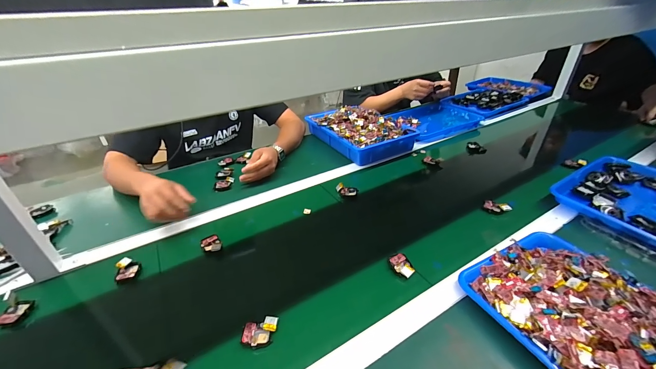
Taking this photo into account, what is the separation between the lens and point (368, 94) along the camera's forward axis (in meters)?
1.26

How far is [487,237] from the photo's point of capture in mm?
581

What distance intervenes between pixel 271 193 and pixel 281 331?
1.276 feet

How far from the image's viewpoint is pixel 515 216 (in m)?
0.63

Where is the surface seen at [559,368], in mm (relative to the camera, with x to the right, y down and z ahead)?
(285, 226, 348)

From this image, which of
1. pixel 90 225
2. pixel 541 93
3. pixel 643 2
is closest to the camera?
pixel 643 2

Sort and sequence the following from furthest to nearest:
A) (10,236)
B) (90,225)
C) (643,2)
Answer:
1. (90,225)
2. (10,236)
3. (643,2)

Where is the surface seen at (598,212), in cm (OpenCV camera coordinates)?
(54.5, 5.6, 56.9)

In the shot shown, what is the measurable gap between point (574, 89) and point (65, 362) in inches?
87.84

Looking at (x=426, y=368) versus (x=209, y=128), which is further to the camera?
(x=209, y=128)

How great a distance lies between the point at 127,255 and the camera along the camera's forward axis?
56.5cm

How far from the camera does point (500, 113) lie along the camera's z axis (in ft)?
3.77

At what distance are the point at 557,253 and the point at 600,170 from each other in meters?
0.42

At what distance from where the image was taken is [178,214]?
598 millimetres

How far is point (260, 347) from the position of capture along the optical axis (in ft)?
1.35

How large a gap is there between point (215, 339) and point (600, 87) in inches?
75.84

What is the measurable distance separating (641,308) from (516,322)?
155 millimetres

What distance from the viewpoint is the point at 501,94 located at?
125.9cm

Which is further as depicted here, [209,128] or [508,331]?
[209,128]

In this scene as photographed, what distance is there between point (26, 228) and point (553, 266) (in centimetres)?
88.3

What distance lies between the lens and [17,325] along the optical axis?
1.502 feet

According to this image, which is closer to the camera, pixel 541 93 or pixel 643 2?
pixel 643 2

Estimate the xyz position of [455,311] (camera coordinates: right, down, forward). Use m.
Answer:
(0.198, 0.196, 0.437)
